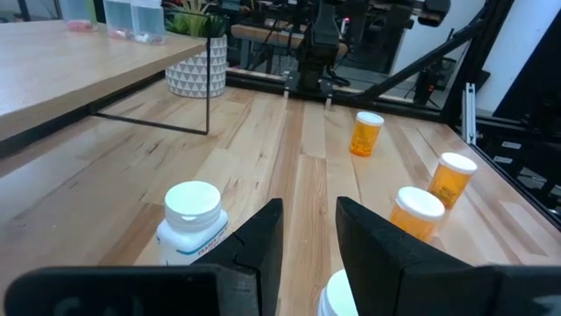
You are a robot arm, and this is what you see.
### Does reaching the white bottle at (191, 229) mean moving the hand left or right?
It's left for the white bottle at (191, 229).

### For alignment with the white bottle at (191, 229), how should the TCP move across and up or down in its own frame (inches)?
Move the gripper 2.9 inches left and 2.2 inches down.

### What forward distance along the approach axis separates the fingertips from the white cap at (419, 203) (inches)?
That'd be 5.6 inches.

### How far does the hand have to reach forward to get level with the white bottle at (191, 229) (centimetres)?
About 7.0 centimetres, forward only.

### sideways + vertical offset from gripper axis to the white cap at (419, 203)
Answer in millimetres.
Aligning the claw with the white cap at (419, 203) in the tool frame takes 119 millimetres right and 74 millimetres down.

